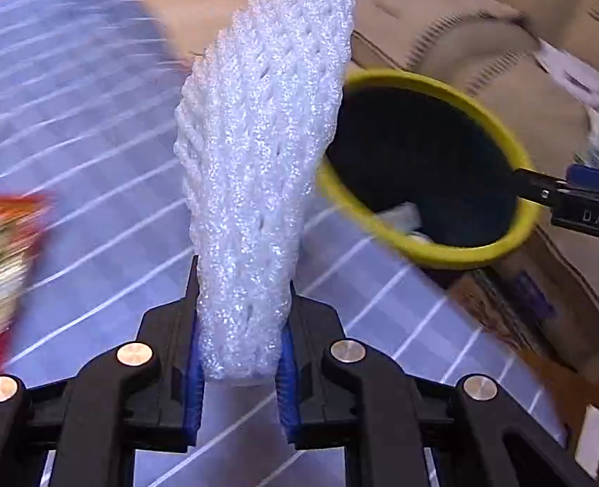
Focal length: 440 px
<question>Determine whether point (x=310, y=440) is positioned at a distance of less than 40 mm from the camera. Return a boolean.</question>
<answer>False</answer>
<question>Please compare point (x=288, y=109) and point (x=153, y=186) and say which is nearer to the camera. Use a full sentence.</question>
<answer>Of point (x=288, y=109) and point (x=153, y=186), the camera is closer to point (x=288, y=109).</answer>
<question>Camera distance of the checked cloth tablecloth at (x=68, y=97), in millimeters? Use a full sentence.</question>
<answer>The distance between the lens and the checked cloth tablecloth at (x=68, y=97) is 266 mm.</answer>
